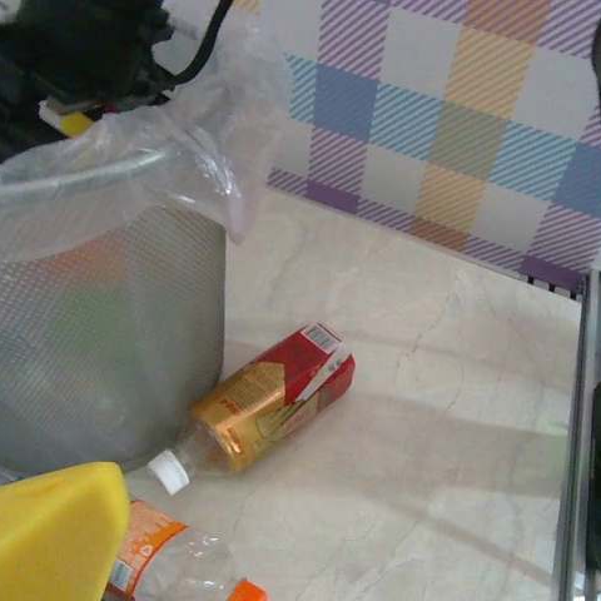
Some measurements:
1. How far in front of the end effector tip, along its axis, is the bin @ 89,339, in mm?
~178 mm
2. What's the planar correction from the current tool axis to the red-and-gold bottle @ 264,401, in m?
0.082 m to the left and 0.167 m down
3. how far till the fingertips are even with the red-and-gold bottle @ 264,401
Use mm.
~245 mm
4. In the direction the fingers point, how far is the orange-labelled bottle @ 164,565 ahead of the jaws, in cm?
~13.3 cm
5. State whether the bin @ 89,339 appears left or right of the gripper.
left
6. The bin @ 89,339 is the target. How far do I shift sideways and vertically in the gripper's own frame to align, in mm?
163 mm to the left and 72 mm down
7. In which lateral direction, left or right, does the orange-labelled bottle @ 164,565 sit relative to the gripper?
left
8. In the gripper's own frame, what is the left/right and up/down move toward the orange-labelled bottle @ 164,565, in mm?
127 mm to the left and 207 mm down
